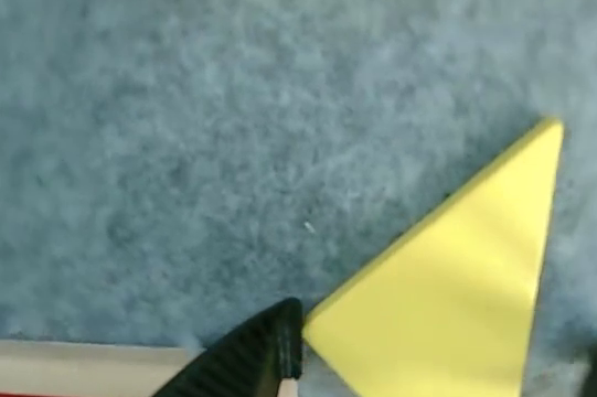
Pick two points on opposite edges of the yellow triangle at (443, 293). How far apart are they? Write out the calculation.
True size ≈ 4.0 cm
Edges: (354, 278), (533, 309)
Apparent size = √((533 − 354)² + (309 − 278)²) = 182 px
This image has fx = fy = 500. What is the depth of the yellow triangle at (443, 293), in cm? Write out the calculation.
Depth = focal length × true size / apparent size = 500 × 4.0 / 182 = 11.0 cm
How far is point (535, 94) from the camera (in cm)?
10.3
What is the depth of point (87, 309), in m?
0.12
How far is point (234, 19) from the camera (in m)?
0.10
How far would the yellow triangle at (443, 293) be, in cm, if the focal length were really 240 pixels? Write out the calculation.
Depth = focal length × true size / apparent size = 240 × 4.0 / 182 = 5.3 cm
